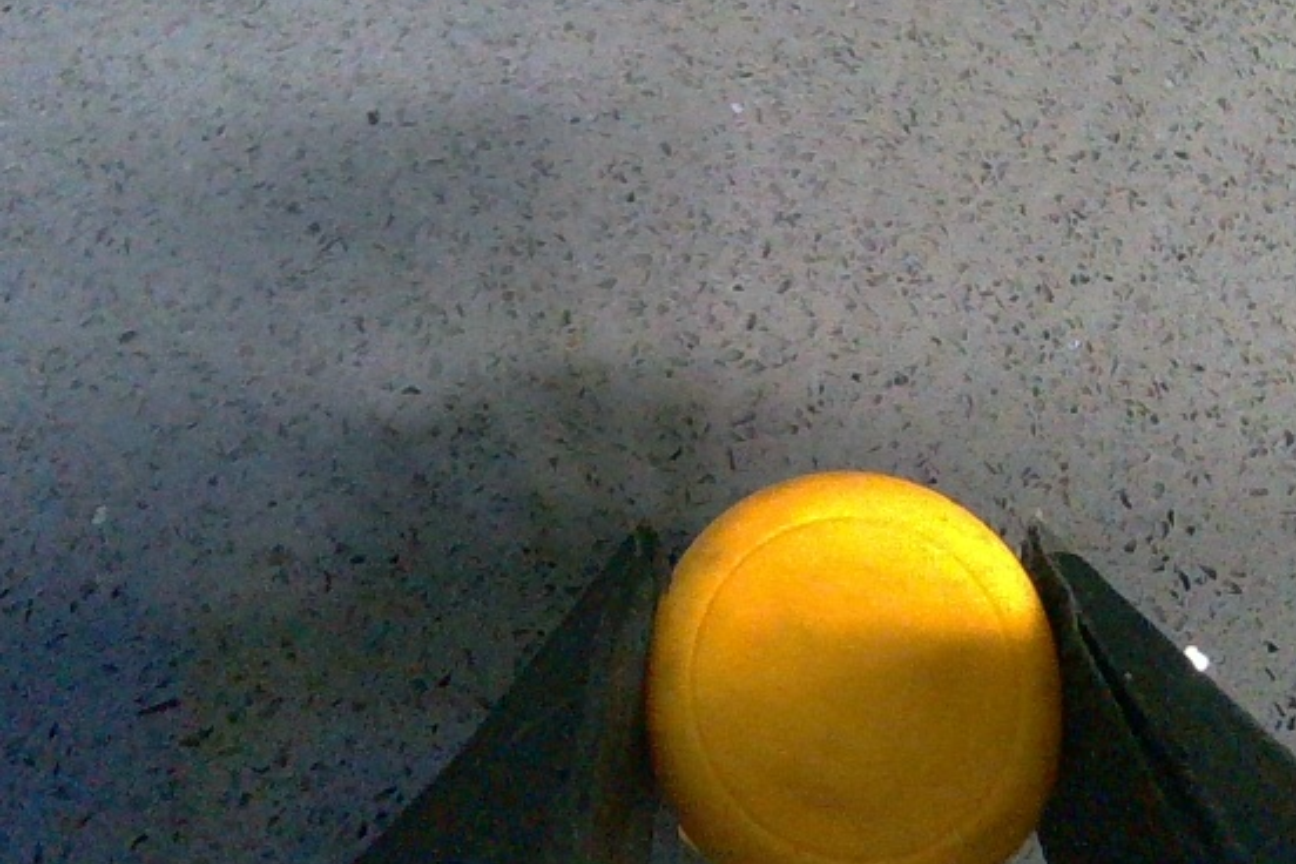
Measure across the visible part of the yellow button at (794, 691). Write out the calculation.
Actual size ≈ 3.7 cm
Endpoints: (649, 691), (1057, 691)
Size in the image = 1057 - 649 = 408 px
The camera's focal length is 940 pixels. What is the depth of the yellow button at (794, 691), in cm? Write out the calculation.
Depth = focal length · actual size / size in the image = 940 · 3.7 / 408 = 8.5 cm
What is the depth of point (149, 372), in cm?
16.1
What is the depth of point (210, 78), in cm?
19.2
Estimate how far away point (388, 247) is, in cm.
17.5
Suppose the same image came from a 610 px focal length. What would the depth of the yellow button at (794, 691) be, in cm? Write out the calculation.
Depth = focal length · actual size / size in the image = 610 · 3.7 / 408 = 5.5 cm
